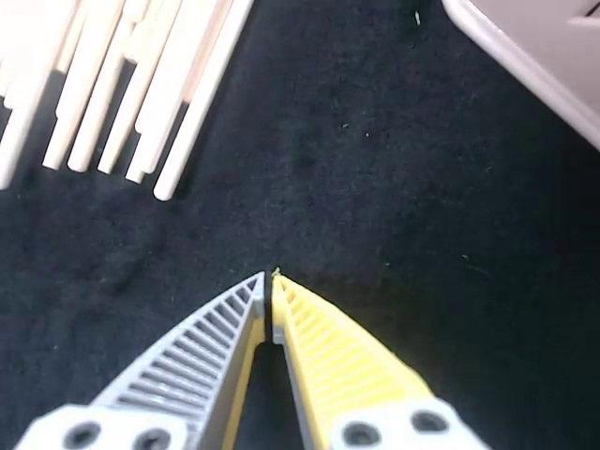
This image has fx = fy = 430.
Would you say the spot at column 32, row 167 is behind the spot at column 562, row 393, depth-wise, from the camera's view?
yep
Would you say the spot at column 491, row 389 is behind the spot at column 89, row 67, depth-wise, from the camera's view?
nope
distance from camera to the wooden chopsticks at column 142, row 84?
approx. 6.3 in
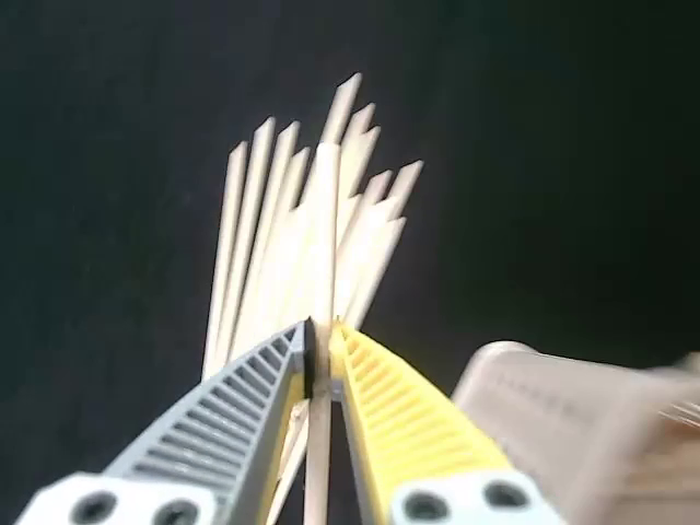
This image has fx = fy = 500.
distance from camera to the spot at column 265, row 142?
approx. 12.1 in
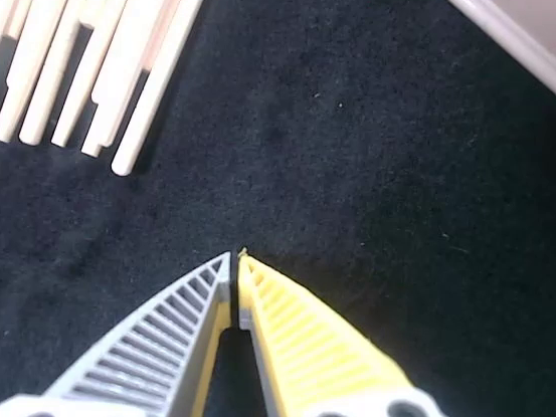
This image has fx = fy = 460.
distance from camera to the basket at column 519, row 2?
approx. 5.6 in
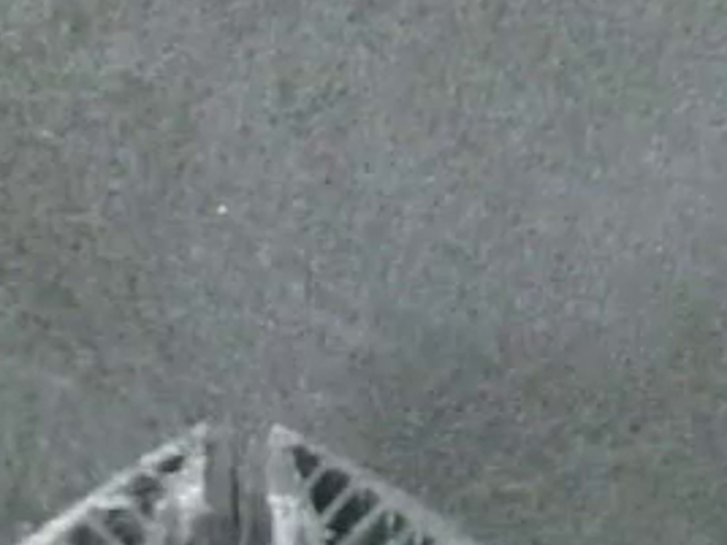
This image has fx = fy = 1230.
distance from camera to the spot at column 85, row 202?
approx. 6.2 in
